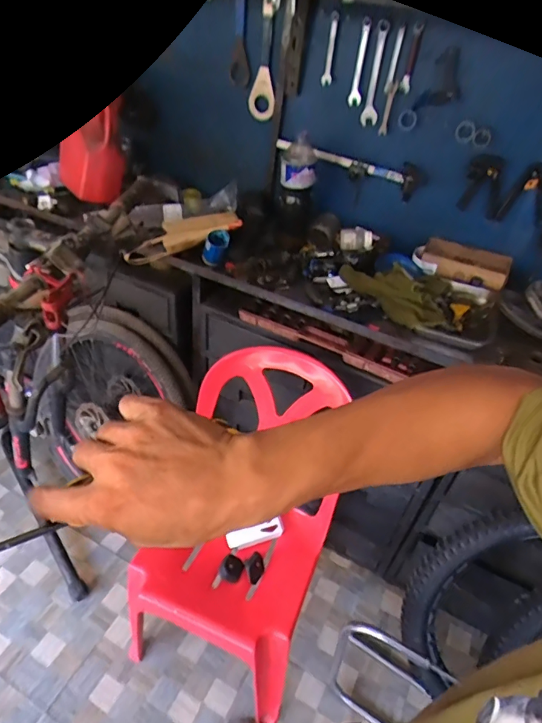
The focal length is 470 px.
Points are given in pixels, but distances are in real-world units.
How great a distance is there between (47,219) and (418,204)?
3.445 ft

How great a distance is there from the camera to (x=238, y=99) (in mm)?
1325

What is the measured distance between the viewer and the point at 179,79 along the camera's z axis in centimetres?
142.0

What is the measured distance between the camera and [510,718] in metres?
0.275

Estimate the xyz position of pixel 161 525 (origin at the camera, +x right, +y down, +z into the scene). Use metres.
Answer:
(-0.068, 0.102, 0.292)

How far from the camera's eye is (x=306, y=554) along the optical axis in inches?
43.71

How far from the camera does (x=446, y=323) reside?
3.432ft

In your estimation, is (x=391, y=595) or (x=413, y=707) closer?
(x=413, y=707)

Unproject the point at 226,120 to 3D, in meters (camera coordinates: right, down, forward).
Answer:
(-0.132, -0.716, 1.401)

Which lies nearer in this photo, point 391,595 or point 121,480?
point 121,480

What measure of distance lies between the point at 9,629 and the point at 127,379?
0.777m

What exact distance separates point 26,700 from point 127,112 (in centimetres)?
175.6

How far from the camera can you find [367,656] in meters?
1.311

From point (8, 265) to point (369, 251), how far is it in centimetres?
85.1

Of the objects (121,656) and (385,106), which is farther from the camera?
(121,656)

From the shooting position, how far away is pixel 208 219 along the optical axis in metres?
1.241

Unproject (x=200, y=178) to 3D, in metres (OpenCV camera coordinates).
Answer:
(-0.240, -0.620, 1.600)

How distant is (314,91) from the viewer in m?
1.227

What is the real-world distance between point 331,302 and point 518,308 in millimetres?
430

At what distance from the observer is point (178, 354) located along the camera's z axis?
1396 millimetres

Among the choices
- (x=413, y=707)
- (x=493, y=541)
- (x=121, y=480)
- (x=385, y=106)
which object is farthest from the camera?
(x=413, y=707)

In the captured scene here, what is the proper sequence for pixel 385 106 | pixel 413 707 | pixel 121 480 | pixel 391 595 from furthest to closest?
pixel 391 595 > pixel 413 707 > pixel 385 106 > pixel 121 480

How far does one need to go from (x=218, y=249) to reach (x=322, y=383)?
41.3 cm
